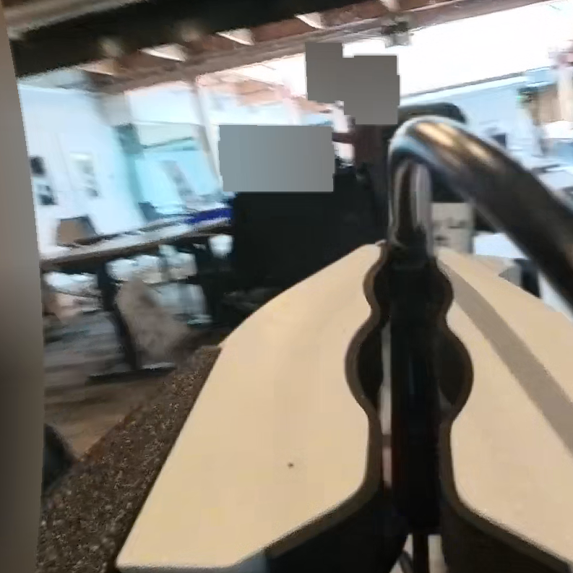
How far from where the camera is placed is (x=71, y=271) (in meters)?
3.841

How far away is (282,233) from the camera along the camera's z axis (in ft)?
5.860

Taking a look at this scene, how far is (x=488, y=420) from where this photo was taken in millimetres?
76

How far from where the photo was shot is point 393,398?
0.396 ft

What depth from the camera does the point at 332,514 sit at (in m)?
0.068

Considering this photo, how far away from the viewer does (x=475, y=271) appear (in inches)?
4.32

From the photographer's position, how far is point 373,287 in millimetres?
111

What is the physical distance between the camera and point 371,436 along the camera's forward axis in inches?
3.03
